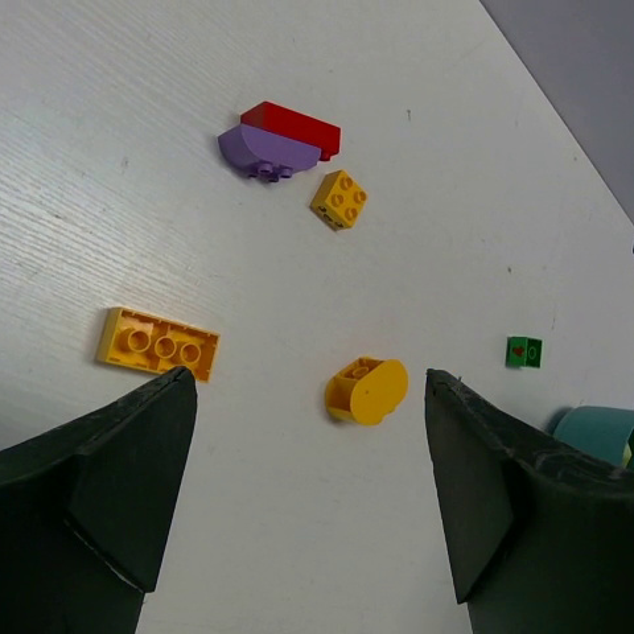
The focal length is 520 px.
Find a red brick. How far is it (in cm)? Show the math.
Position in the image: (296, 124)
Edges: (252, 107), (339, 148)
Span in pixels = sqrt((339 - 252)^2 + (148 - 107)^2) = 96 px
Real span ≈ 6.7 cm
Depth = focal length * real span / span in pixels = 520 * 6.7 / 96 = 36.3 cm
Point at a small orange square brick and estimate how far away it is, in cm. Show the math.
Position in the image: (338, 198)
Edges: (328, 222), (352, 177)
Span in pixels = sqrt((352 - 328)^2 + (222 - 177)^2) = 51 px
Real span ≈ 3.8 cm
Depth = focal length * real span / span in pixels = 520 * 3.8 / 51 = 38.7 cm
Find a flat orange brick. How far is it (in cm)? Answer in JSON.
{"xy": [157, 342], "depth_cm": 30.4}
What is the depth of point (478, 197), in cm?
52.4
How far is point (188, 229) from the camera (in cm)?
33.4
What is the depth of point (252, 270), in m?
0.364
